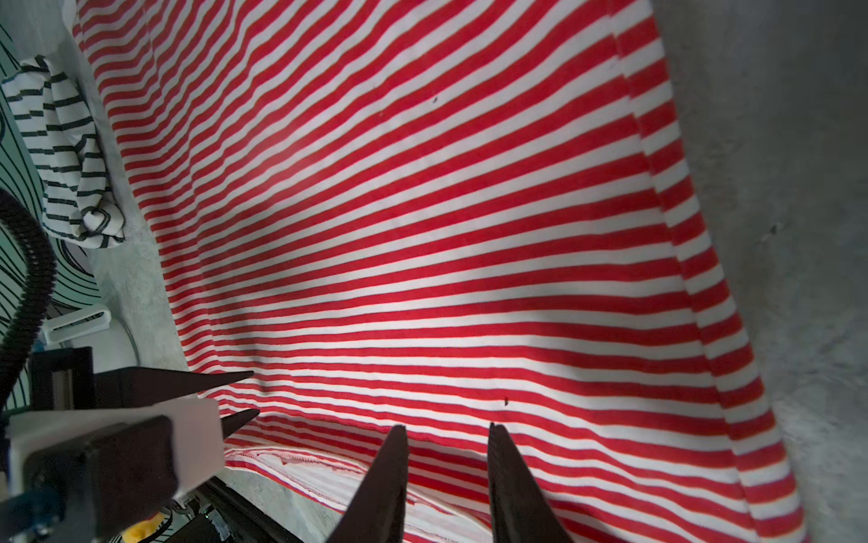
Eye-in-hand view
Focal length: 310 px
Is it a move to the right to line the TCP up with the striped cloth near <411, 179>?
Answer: No.
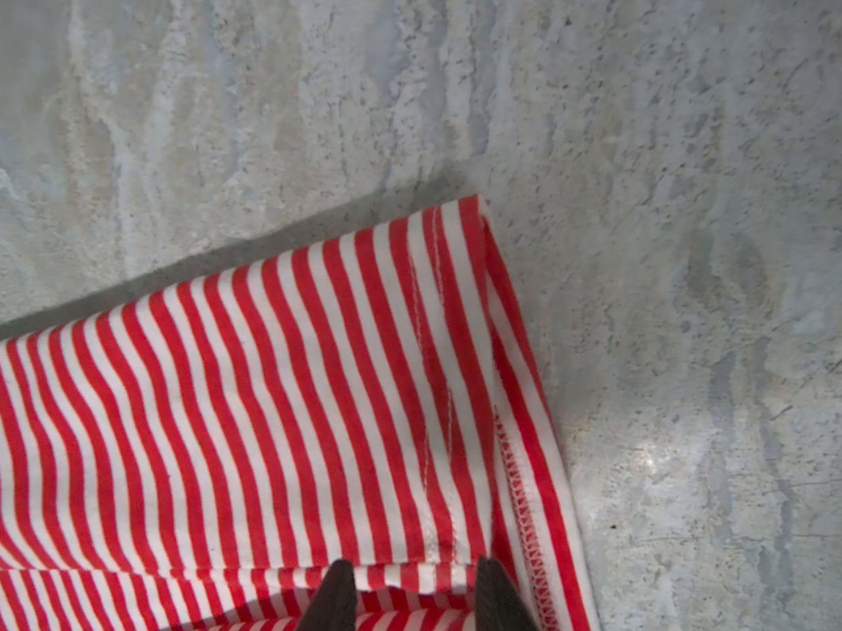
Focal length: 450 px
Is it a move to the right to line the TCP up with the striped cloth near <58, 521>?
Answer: No.
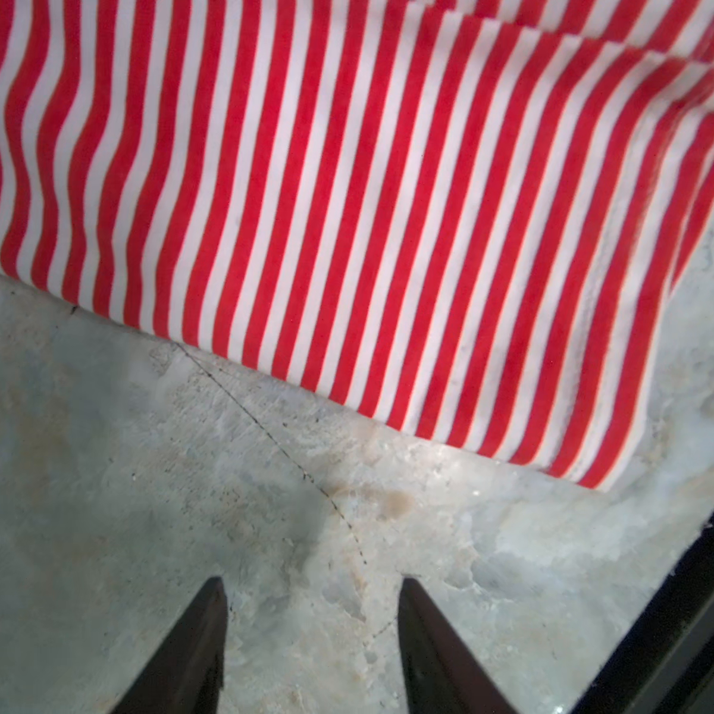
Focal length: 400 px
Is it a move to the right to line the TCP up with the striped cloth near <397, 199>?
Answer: Yes.
